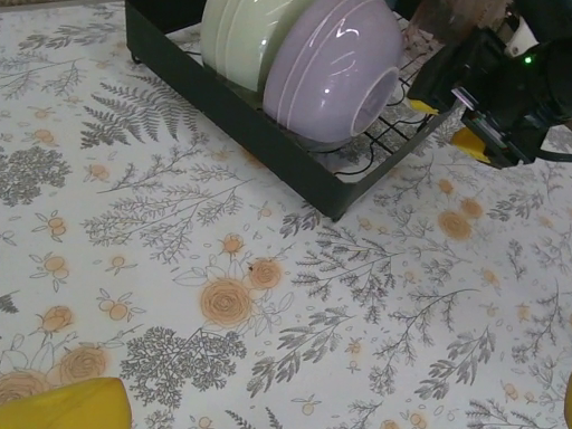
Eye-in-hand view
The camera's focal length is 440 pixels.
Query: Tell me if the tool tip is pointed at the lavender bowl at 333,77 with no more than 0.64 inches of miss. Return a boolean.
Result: false
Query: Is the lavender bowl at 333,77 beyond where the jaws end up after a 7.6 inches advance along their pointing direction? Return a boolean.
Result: true
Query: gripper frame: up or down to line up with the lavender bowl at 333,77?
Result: up
